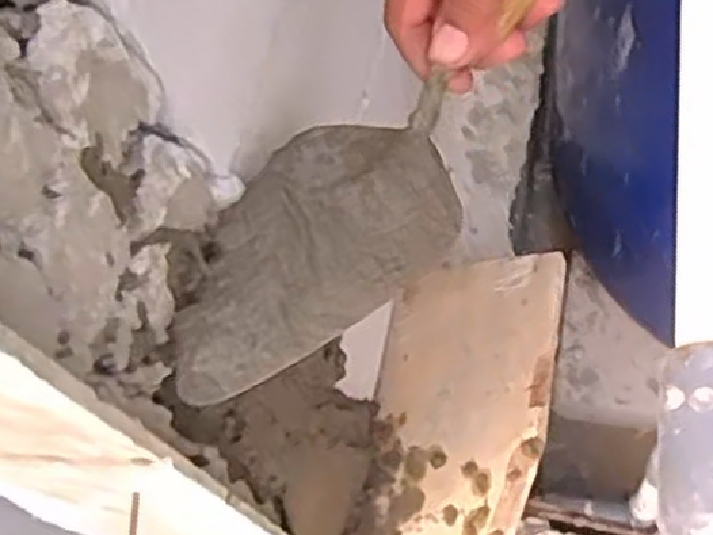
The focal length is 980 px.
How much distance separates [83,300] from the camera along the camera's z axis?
0.360m

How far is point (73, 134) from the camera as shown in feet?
1.093

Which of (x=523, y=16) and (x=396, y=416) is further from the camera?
(x=396, y=416)

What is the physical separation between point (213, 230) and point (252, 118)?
0.196 feet

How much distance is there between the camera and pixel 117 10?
327 millimetres

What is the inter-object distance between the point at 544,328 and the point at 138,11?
55.4 cm

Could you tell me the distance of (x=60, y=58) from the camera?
1.045 feet

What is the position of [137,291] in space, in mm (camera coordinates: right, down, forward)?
(-83, 9, 396)

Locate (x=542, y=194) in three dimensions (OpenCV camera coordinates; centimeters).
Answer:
(25.3, -9.9, 130.2)

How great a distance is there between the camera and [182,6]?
36.3 centimetres

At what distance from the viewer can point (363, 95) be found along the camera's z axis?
683mm

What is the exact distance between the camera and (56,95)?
1.055 feet

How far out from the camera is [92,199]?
1.147ft

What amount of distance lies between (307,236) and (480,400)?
0.432m

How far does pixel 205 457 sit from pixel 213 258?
12.9 cm

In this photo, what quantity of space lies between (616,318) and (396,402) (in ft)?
1.304

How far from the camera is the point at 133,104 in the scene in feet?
1.167

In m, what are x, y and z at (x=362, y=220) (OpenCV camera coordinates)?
(0.003, -0.021, 0.444)

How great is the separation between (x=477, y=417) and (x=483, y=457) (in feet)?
0.129
